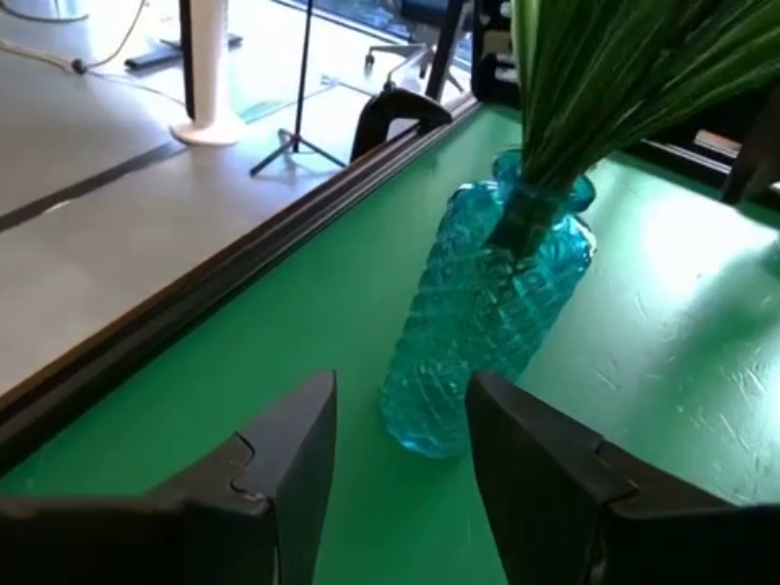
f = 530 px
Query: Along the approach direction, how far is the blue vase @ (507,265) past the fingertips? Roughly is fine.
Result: 0.06 m.
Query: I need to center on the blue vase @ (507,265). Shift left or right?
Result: Right.
